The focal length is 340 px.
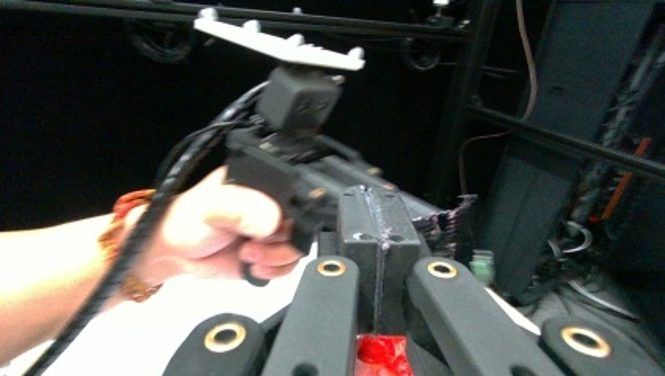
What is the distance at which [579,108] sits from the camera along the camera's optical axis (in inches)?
40.44

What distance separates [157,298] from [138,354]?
8.2 cm

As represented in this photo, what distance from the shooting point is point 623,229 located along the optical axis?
4.733ft

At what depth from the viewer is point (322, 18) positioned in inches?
35.22

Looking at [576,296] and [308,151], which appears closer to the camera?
[308,151]

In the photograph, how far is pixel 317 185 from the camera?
17.9 cm

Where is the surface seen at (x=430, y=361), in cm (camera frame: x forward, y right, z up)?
(6.8, 2.0, -3.5)

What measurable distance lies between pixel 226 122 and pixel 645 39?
1.69m

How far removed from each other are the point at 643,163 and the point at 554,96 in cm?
34.6

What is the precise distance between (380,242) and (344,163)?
138mm

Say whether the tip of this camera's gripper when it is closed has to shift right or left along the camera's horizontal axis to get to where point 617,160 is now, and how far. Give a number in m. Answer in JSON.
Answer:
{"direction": "right", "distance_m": 0.725}

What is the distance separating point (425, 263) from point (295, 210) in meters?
0.10

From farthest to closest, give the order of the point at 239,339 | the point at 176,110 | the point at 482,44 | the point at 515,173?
the point at 515,173 → the point at 482,44 → the point at 176,110 → the point at 239,339

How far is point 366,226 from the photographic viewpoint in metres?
0.09

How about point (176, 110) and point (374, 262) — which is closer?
point (374, 262)

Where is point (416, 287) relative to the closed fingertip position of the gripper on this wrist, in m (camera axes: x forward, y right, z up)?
(-0.042, 0.009, -0.014)

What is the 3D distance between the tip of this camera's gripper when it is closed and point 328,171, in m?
0.10

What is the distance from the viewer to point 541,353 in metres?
0.05

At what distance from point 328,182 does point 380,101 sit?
3.392 feet

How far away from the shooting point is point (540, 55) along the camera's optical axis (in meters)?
1.08

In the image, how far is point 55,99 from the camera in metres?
0.79

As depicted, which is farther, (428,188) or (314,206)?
(428,188)

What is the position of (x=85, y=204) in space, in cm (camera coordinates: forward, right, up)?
(91.7, -66.8, -4.5)

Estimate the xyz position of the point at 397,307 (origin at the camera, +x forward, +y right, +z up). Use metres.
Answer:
(0.081, 0.016, -0.029)

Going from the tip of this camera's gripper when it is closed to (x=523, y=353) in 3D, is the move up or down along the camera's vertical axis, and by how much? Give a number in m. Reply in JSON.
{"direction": "down", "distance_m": 0.017}

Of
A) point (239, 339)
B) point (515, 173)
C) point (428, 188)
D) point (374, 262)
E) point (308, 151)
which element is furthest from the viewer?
point (428, 188)

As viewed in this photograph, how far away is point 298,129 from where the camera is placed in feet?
0.72
